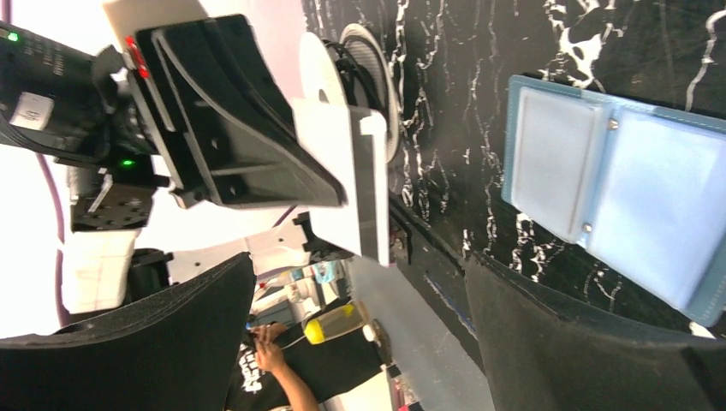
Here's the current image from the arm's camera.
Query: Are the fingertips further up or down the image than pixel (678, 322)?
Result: Up.
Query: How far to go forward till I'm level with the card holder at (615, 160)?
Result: About 0.071 metres.
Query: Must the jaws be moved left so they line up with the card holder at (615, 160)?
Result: No.
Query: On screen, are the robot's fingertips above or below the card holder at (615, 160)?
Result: Below.
